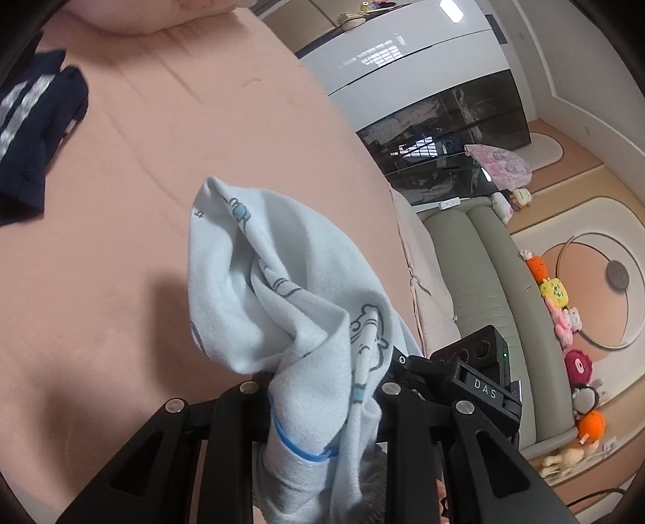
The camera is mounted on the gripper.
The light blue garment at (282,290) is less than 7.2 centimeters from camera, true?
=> no
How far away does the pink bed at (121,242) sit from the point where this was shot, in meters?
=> Its depth is about 0.13 meters.
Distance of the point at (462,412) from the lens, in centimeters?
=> Its depth is about 7 centimeters.
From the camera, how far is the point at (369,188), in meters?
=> Looks like 0.80 meters.
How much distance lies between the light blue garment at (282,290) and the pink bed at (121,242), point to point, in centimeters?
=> I get 13 centimeters.
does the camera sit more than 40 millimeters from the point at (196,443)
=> yes
